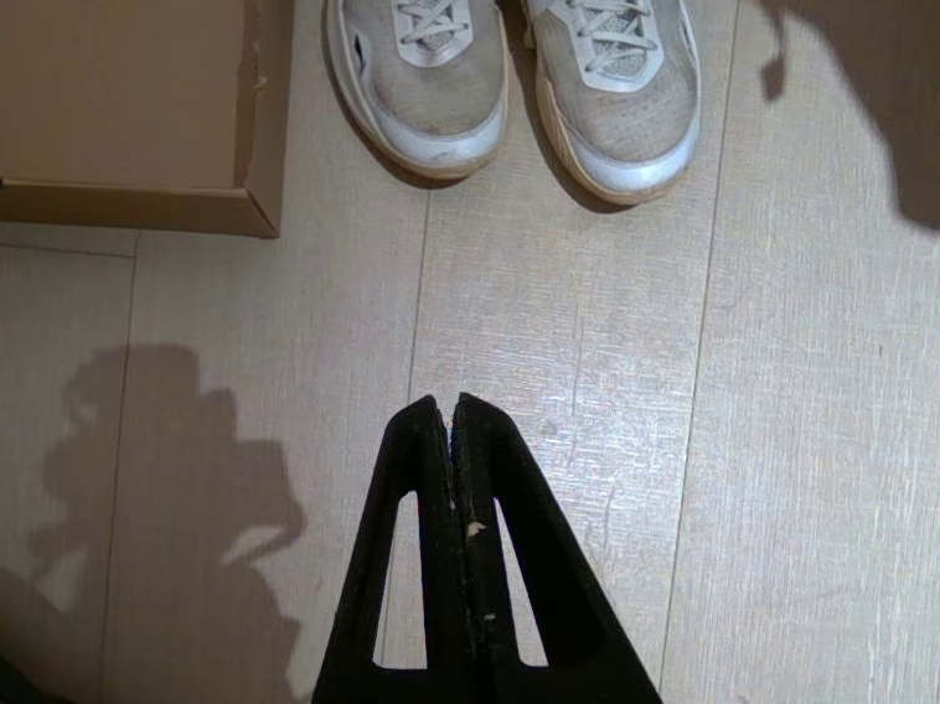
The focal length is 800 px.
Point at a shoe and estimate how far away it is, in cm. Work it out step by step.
Pixel: (419, 53)
Edge pixels: (340, 89), (507, 89)
Apparent span = 507 - 340 = 167 px
True span ~ 11.4 cm
Distance from the camera = focal length * true span / apparent span = 800 * 11.4 / 167 = 54.6 cm
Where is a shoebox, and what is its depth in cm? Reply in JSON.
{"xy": [83, 113], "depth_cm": 56.6}
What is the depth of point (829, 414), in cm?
57.4
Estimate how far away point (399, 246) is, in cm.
57.2
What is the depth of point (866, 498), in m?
0.577
